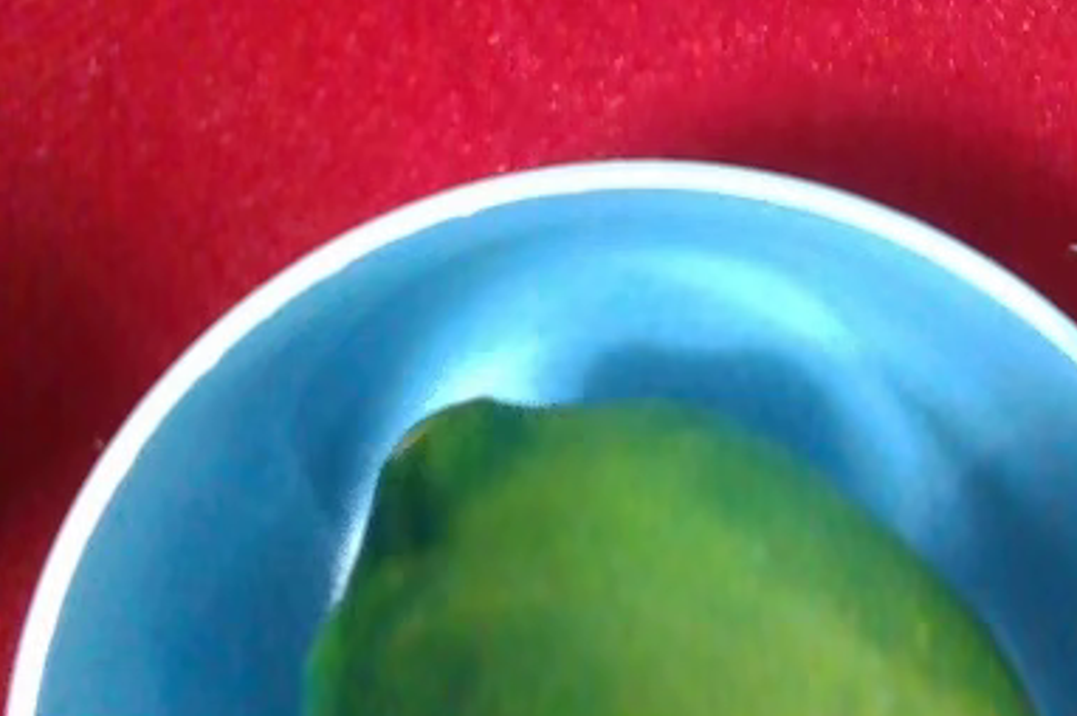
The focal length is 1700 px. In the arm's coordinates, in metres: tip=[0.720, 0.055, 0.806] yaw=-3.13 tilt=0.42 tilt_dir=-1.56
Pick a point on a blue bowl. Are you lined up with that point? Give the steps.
Blue bowl: pixel (793, 308)
Going straight down, the gripper lands at: (684, 584)
Gap right in the picture ≈ 0.014 m
Gap up in the picture ≈ 0.022 m
Picture right, in the arm's axes = (cos(yaw), sin(yaw)) = (cos(-3.13), sin(-3.13)) = (-1.000, -0.012)
Picture up, in the arm's axes = (-sin(yaw), cos(yaw)) = (0.012, -1.000)
Move = gap right × picture right + gap up × picture up = 0.014 × (-1.000, -0.012) + 0.022 × (0.012, -1.000) = (-0.014, -0.022) m
New position = tip + move = (0.720, 0.055) + (-0.014, -0.022) = (0.706, 0.033) m
Distance to move = √((-0.014)² + (-0.022)²) = 0.026 m
Lined up (within 0.02 m)? 0.026 ≥ 0.02, so no
